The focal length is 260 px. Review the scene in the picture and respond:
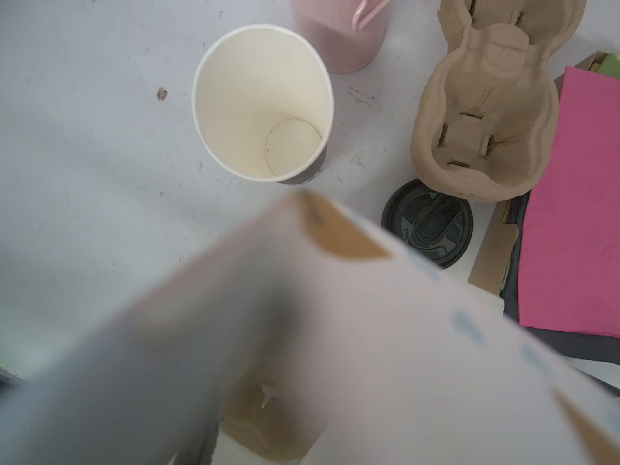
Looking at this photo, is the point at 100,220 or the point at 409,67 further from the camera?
the point at 100,220

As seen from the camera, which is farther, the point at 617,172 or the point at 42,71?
the point at 42,71

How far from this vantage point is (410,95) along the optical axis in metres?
0.265

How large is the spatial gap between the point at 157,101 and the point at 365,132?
0.218m

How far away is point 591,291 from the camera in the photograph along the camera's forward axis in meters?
0.199

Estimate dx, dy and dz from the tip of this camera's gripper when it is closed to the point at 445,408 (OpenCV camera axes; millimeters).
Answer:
(30, -4, -19)

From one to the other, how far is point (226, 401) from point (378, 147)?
0.808 feet

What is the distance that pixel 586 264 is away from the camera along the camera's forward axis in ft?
0.660

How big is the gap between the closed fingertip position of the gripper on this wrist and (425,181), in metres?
0.185

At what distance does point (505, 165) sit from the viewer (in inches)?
8.07

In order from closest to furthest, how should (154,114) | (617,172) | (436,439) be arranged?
(436,439), (617,172), (154,114)

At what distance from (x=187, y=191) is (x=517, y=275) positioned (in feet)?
1.078

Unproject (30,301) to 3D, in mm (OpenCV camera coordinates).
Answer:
(-294, 69, 315)

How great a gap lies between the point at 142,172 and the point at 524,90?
14.31 inches

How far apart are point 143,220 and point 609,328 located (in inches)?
17.95

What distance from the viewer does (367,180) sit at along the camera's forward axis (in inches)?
10.75

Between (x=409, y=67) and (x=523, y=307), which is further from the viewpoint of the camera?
(x=409, y=67)

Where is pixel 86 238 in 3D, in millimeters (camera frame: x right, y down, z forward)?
(-233, 7, 308)

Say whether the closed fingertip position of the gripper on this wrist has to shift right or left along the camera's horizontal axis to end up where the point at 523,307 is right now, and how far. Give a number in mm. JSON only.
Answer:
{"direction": "right", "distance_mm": 174}

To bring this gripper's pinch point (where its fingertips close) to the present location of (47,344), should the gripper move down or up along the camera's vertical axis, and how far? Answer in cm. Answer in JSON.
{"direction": "down", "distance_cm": 6.0}

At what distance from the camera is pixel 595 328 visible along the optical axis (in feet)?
0.639

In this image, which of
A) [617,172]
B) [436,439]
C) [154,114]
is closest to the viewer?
[436,439]

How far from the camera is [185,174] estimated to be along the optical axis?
29.4 cm

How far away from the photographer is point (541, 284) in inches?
8.02

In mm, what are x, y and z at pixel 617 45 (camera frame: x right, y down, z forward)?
(320, -185, 241)

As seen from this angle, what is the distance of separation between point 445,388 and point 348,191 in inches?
8.52

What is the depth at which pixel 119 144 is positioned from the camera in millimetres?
302
